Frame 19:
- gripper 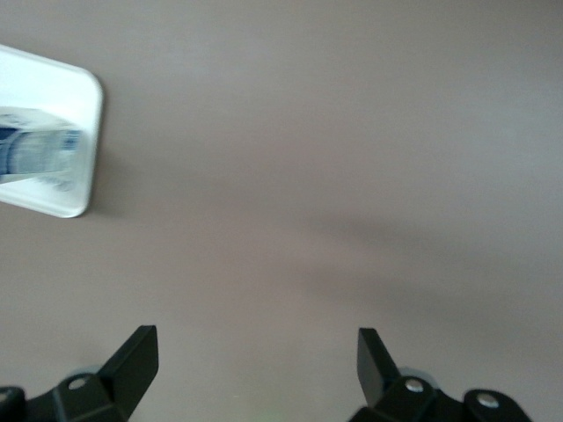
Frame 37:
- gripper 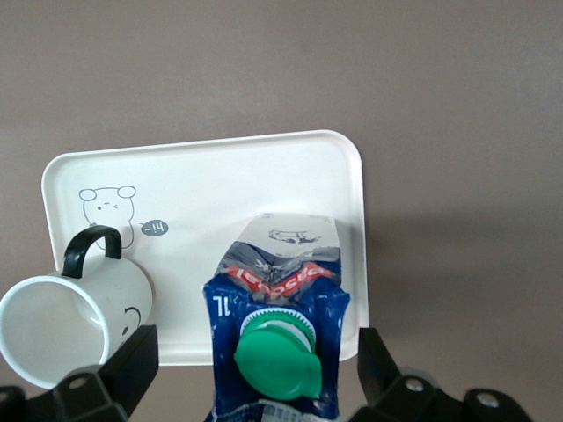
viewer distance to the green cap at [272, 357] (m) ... 0.129
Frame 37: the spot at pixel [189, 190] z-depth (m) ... 0.326
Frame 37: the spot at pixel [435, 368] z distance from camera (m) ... 0.332
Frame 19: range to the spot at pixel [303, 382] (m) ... 0.586
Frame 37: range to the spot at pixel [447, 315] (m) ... 0.324
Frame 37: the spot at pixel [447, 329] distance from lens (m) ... 0.326
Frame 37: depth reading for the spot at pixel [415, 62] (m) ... 0.295
